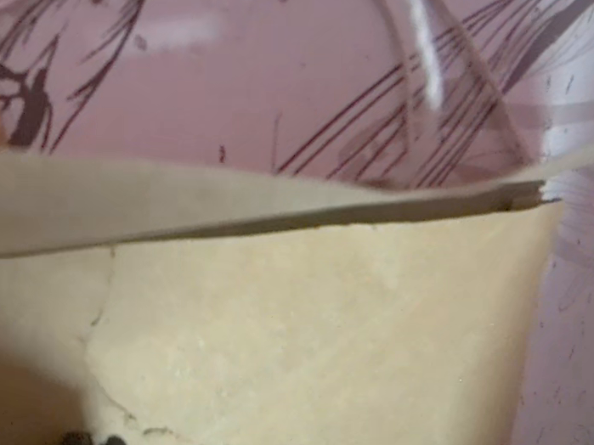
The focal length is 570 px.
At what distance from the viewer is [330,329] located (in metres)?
0.132

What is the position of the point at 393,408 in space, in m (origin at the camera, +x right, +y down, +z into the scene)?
(0.019, 0.040, 0.157)

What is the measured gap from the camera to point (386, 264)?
140 millimetres

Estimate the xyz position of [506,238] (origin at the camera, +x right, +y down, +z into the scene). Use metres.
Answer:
(0.049, 0.002, 0.176)

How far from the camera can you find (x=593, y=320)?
23.4cm

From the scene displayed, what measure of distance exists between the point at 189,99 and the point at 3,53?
0.034 meters

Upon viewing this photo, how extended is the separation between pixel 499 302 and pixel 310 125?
86mm

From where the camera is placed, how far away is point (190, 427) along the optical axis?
0.364 feet

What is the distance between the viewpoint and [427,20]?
13.6cm

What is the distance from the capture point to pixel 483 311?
17.6 centimetres

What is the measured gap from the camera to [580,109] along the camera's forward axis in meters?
0.192

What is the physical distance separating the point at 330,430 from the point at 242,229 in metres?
0.055

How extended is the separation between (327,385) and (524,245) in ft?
0.250

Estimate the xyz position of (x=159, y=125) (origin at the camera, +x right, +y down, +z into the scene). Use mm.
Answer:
(-23, -15, 94)

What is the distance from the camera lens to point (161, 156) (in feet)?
0.315

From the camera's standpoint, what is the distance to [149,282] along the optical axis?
0.095 m

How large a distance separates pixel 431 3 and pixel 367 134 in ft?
0.099

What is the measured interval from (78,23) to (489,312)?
13.5 cm
